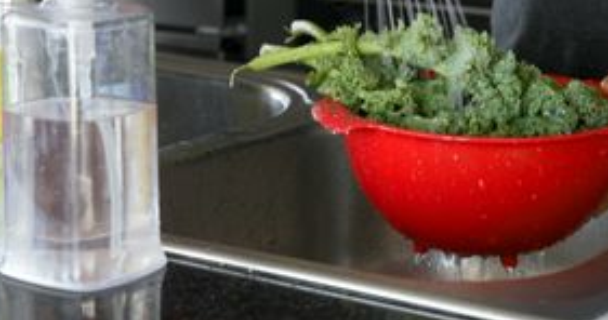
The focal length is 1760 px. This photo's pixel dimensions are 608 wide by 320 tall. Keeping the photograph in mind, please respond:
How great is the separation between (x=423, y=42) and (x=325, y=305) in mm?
198

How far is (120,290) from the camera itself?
1.00 meters

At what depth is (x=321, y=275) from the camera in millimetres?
1005

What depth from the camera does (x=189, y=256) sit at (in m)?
1.06

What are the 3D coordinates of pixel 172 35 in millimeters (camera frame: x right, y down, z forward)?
(-246, -232, 3301)

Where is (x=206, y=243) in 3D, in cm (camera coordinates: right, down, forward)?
(-6, 5, 107)

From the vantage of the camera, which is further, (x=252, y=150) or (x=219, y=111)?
(x=219, y=111)

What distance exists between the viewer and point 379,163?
41.8 inches

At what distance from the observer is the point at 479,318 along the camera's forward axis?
3.09 ft

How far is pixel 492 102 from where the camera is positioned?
1034 millimetres

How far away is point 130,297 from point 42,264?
6 cm

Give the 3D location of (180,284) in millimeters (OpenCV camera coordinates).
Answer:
(-70, 71, 1010)

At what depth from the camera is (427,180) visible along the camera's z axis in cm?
104

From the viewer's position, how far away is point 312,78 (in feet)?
3.69

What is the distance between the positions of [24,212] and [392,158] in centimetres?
22

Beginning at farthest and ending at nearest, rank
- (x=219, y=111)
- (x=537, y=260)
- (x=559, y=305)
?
(x=219, y=111) > (x=537, y=260) > (x=559, y=305)

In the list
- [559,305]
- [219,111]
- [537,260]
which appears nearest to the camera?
[559,305]

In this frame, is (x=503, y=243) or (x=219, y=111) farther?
(x=219, y=111)

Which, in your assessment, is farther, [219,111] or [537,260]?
[219,111]

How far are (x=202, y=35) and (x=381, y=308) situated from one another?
2.32 m

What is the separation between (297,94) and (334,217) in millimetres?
252

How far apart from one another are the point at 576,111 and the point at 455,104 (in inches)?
3.0

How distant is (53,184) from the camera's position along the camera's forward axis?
973 millimetres
